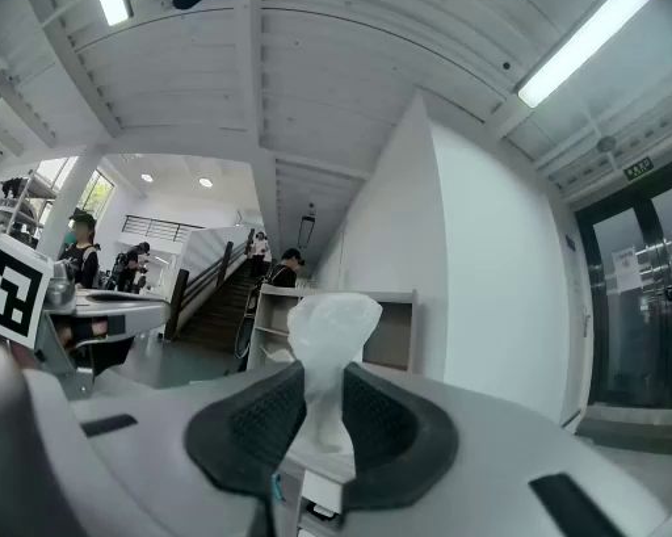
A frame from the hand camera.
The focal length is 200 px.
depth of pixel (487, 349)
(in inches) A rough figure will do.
29in
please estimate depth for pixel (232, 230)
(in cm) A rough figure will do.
564cm
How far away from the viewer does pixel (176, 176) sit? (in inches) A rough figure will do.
231in
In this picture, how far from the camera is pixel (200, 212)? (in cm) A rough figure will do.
705cm
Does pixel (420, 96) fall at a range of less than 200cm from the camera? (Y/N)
Y
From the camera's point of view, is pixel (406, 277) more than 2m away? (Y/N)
N
